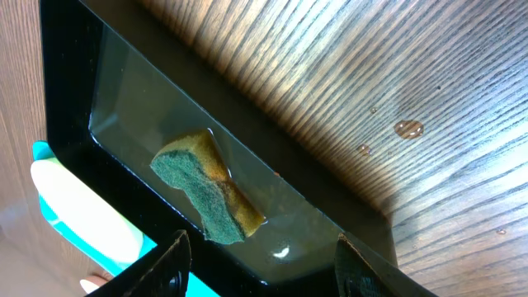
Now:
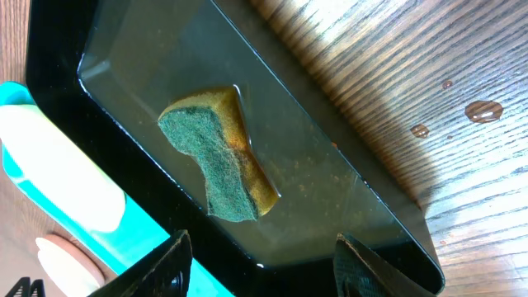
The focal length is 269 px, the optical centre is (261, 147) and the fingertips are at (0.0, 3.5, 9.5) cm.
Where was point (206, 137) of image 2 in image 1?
[189, 174]
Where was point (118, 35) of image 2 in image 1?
[116, 96]
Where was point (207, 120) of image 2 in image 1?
[187, 161]
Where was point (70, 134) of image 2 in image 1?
[86, 181]
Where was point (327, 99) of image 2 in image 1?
[283, 132]
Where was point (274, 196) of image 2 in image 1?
[259, 218]
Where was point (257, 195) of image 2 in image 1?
[242, 218]
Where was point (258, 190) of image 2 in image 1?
[243, 214]
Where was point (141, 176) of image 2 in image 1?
[148, 211]
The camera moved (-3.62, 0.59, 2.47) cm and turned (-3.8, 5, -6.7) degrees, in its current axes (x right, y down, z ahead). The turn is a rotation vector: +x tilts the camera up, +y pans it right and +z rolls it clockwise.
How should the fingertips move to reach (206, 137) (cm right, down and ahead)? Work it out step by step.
In image 1: (189, 174)
Lens distortion: small
Without the rotation = (189, 174) rotated by (3.8, -5, 6.7) degrees = (162, 146)
Shift in x = 162 − 206 = -44 px
Pixels from centre = 162 − 261 = -99 px
Depth = (focal length × move right − pixels from centre × move ahead) ÷ shift = (269 × (-3.62) − (-99) × 2.47) ÷ (-44) = (-973.78 − (-244.53)) ÷ (-44) = -729.25 ÷ (-44) = 16.6 cm
Right of the camera = (x − centre x) × depth ÷ focal length = (206 − 261) × 16.6 ÷ 269 = -3.4 cm
Down from the camera = (y − centre y) × depth ÷ focal length = (137 − 147) × 16.6 ÷ 269 = -0.6 cm
From the fingertips = (right, down, depth) − fingertips = (-3.4, -0.6, 16.6) − (0.0, 3.5, 9.5) = (-3.4, -4.1, 7.1) cm
Between the fingers? no
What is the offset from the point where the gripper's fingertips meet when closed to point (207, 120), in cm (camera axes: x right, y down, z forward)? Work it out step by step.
In image 1: (187, 161)
Lens distortion: small
Without the rotation = (187, 161) rotated by (3.8, -5, 6.7) degrees = (161, 133)
Shift in x = 161 − 207 = -46 px
Pixels from centre = 161 − 261 = -100 px
Depth = (focal length × move right − pixels from centre × move ahead) ÷ shift = (269 × (-3.62) − (-100) × 2.47) ÷ (-46) = (-973.78 − (-247)) ÷ (-46) = -726.78 ÷ (-46) = 15.8 cm
Right of the camera = (x − centre x) × depth ÷ focal length = (207 − 261) × 15.8 ÷ 269 = -3.2 cm
Down from the camera = (y − centre y) × depth ÷ focal length = (120 − 147) × 15.8 ÷ 269 = -1.6 cm
From the fingertips = (right, down, depth) − fingertips = (-3.2, -1.6, 15.8) − (0.0, 3.5, 9.5) = (-3.2, -5.1, 6.3) cm
Between the fingers? no
